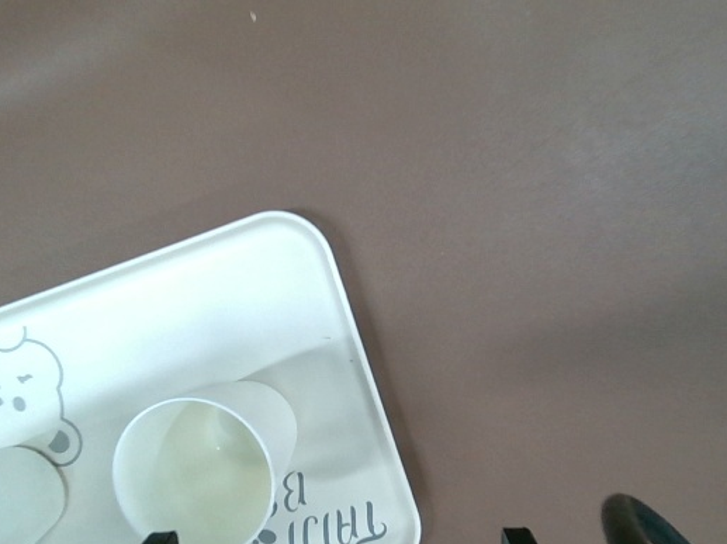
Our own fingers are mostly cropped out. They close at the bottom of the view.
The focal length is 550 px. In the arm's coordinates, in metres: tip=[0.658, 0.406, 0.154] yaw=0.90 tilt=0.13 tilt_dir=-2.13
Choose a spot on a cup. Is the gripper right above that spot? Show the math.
Cup: at (201, 457)
Where the gripper would land: (387, 411)
Gap right in the picture ≈ -0.108 m
Gap up in the picture ≈ -0.028 m
Picture right, in the arm's axes = (cos(yaw), sin(yaw)) = (cos(0.90), sin(0.90)) = (0.622, 0.783)
Picture up, in the arm's axes = (-sin(yaw), cos(yaw)) = (-0.783, 0.622)
Move = gap right × picture right + gap up × picture up = -0.108 × (0.622, 0.783) + (-0.028) × (-0.783, 0.622) = (-0.045, -0.102) m
New position = tip + move = (0.658, 0.406) + (-0.045, -0.102) = (0.613, 0.304) m
Distance to move = √((-0.045)² + (-0.102)²) = 0.111 m
Lined up (within 0.02 m)? 0.111 ≥ 0.02, so no
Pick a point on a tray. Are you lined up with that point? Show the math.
Tray: at (242, 301)
Where the gripper would land: (387, 411)
Gap right in the picture ≈ -0.084 m
Gap up in the picture ≈ 0.062 m
Picture right, in the arm's axes = (cos(yaw), sin(yaw)) = (cos(0.90), sin(0.90)) = (0.622, 0.783)
Picture up, in the arm's axes = (-sin(yaw), cos(yaw)) = (-0.783, 0.622)
Move = gap right × picture right + gap up × picture up = -0.084 × (0.622, 0.783) + 0.062 × (-0.783, 0.622) = (-0.101, -0.027) m
New position = tip + move = (0.658, 0.406) + (-0.101, -0.027) = (0.557, 0.379) m
Distance to move = √((-0.101)² + (-0.027)²) = 0.105 m
Lined up (within 0.02 m)? 0.105 ≥ 0.02, so no
